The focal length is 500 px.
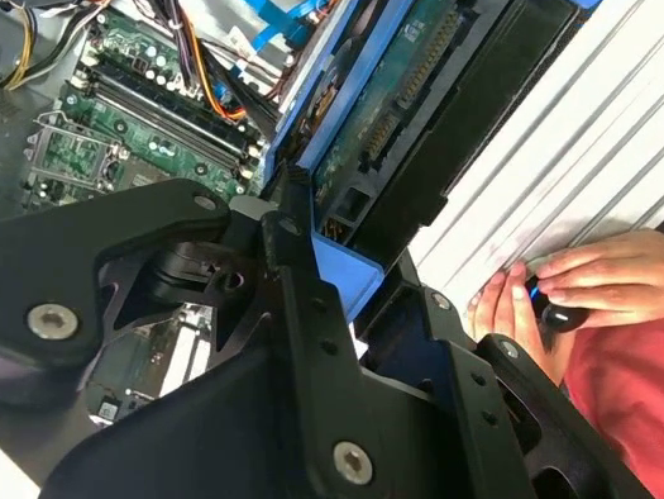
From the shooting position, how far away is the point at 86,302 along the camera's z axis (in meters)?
0.071

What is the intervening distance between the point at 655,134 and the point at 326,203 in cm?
45.3

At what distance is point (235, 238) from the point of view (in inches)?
4.63

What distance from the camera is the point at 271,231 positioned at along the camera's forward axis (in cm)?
11.4

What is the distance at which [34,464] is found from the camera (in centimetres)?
6.0

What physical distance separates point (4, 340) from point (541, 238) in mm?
519

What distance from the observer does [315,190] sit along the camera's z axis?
14.5 centimetres

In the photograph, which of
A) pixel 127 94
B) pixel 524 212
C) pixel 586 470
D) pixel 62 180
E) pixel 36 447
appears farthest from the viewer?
pixel 524 212

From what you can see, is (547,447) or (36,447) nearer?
(36,447)

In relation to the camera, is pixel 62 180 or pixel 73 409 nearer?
pixel 73 409

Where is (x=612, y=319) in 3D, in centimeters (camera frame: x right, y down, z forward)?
(26.5, 6.6, 48.7)

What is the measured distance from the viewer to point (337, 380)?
7.7 centimetres

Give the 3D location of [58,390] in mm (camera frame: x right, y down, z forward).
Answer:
(-36, 19, 65)

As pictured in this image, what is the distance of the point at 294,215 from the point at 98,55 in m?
0.348

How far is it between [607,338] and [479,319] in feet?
0.966

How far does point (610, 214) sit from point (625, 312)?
0.097 m

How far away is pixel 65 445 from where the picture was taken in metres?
0.064

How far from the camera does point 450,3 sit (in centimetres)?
10.4

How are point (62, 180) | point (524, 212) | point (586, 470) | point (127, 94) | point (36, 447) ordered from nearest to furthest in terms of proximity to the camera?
point (36, 447) → point (586, 470) → point (127, 94) → point (62, 180) → point (524, 212)

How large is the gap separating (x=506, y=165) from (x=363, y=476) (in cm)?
44.8

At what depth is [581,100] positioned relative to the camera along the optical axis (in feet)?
1.458

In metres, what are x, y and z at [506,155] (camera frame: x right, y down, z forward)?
(0.159, -0.086, 0.466)
